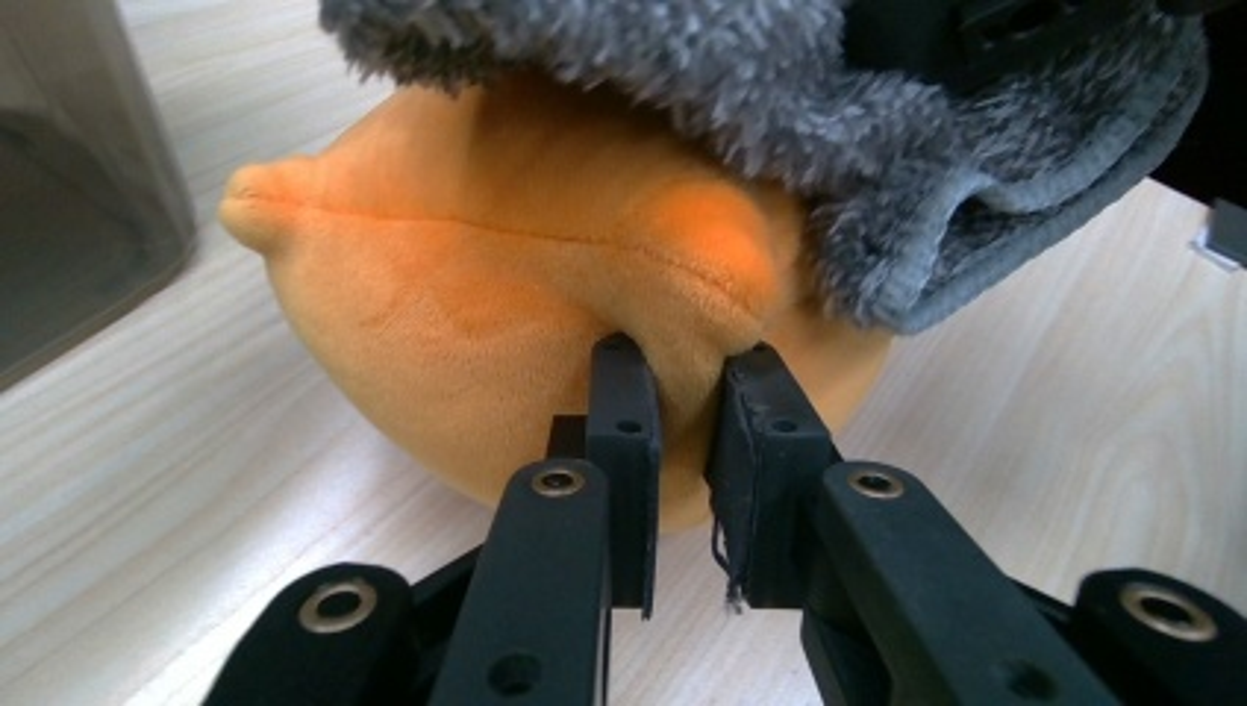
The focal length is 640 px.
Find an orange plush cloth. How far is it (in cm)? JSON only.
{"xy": [507, 225], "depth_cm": 10.2}
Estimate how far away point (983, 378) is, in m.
0.228
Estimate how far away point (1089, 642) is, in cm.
5.5
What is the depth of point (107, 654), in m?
0.141
